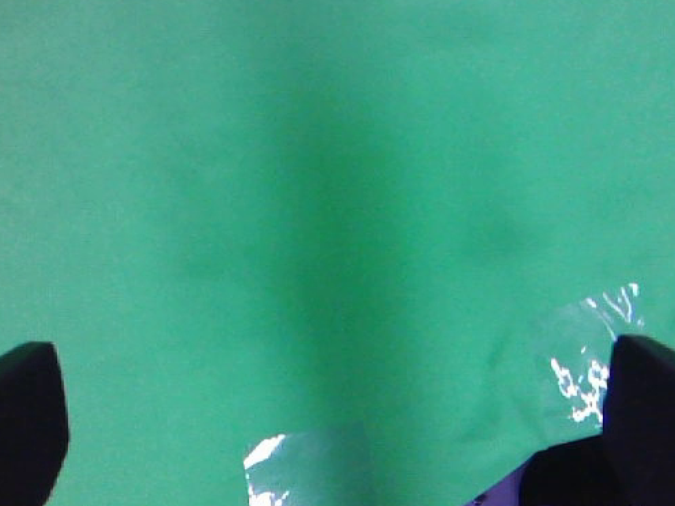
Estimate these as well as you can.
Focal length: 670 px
How far into the scene is the point at x=189, y=18, counting from the camera? Answer in m. Answer in a sentence.
=> The distance from the camera to the point at x=189, y=18 is 0.317 m.
What's the spatial distance between the point at x=19, y=268 and the point at x=189, y=18? Answer in m. Answer in a sentence.
=> distance from the point at x=19, y=268 to the point at x=189, y=18 is roughly 0.143 m
Please report the distance between the lens and the point at x=377, y=140. Answer in m. Answer in a sentence.
=> Along the camera's viewing axis, the point at x=377, y=140 is 0.330 m out.
how far is it the point at x=491, y=391 to the point at x=377, y=140
Answer in m. Answer in a sentence.
=> The distance from the point at x=491, y=391 to the point at x=377, y=140 is 0.139 m.
Give me the range from the camera to the point at x=19, y=268. Answer in m. Answer in a sentence.
=> From the viewpoint of this photo, the point at x=19, y=268 is 0.320 m away.
How far is the point at x=491, y=391 from where the picture was taken? Answer in m. Answer in a sentence.
=> The camera depth at the point at x=491, y=391 is 0.345 m.
Estimate the distance between the camera and the point at x=80, y=95. Answer in m. Answer in a sentence.
=> Relative to the camera, the point at x=80, y=95 sits at a depth of 0.315 m.
